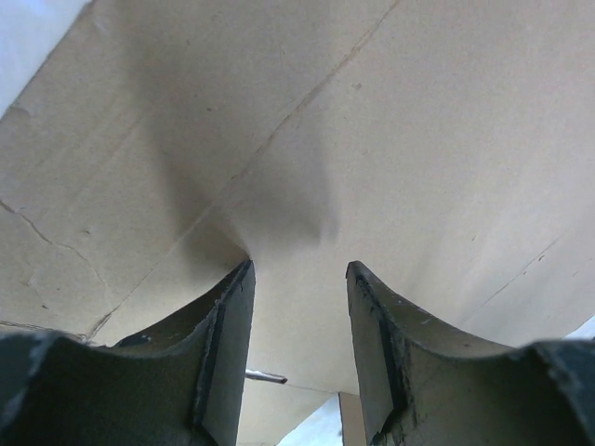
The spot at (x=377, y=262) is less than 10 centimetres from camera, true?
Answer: no
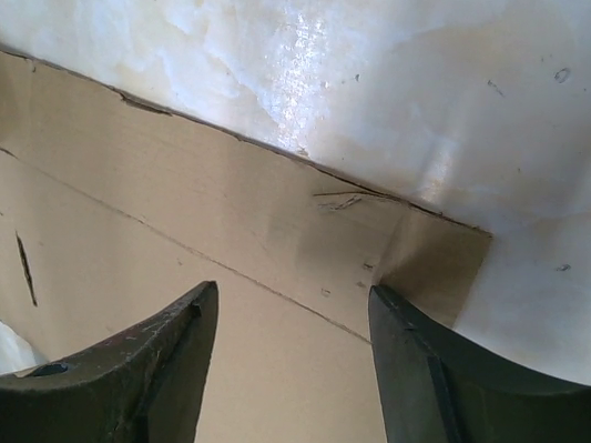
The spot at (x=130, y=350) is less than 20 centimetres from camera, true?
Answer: yes
